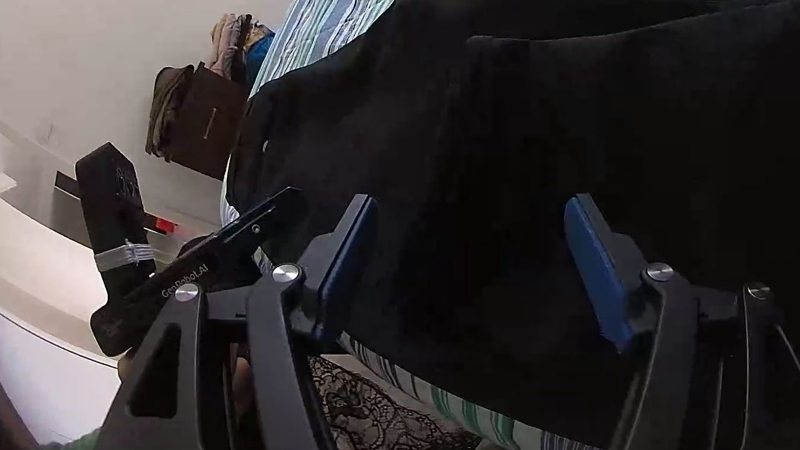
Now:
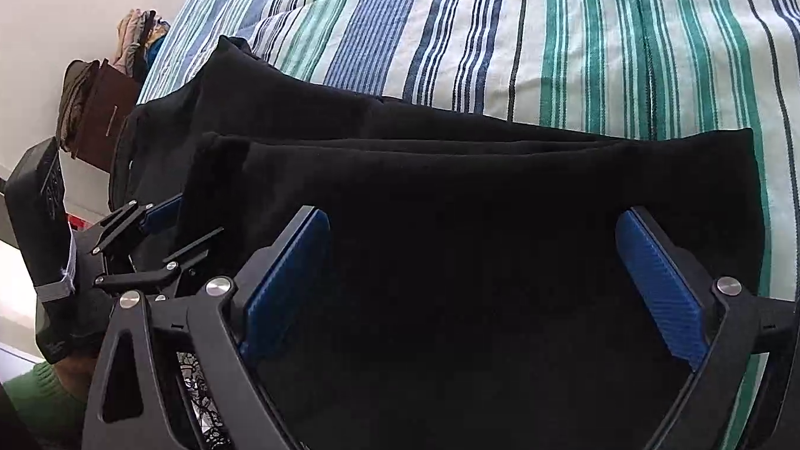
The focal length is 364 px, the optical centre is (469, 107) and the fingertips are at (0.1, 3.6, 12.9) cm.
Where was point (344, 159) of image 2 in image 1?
[770, 13]
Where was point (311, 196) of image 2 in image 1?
[708, 71]
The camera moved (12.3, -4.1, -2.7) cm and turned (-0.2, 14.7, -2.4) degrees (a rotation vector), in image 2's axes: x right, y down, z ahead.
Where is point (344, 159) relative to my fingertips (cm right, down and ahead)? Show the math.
Same point in image 1: (770, 13)
Lens distortion: too large to triangulate
Depth ≈ 14.3 cm
Right of the camera ≈ -5.2 cm
Down from the camera ≈ 2.1 cm
From the fingertips = (right, down, depth) − fingertips = (-5.2, 2.1, 14.3) − (0.1, 3.6, 12.9) = (-5.3, -1.5, 1.4) cm
Between the fingers? no
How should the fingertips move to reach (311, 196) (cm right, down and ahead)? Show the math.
Same point in image 1: (708, 71)
Lens distortion: too large to triangulate
Depth ≈ 14.7 cm
Right of the camera ≈ -7.0 cm
Down from the camera ≈ 3.9 cm
From the fingertips = (right, down, depth) − fingertips = (-7.0, 3.9, 14.7) − (0.1, 3.6, 12.9) = (-7.1, 0.3, 1.8) cm
Between the fingers? no
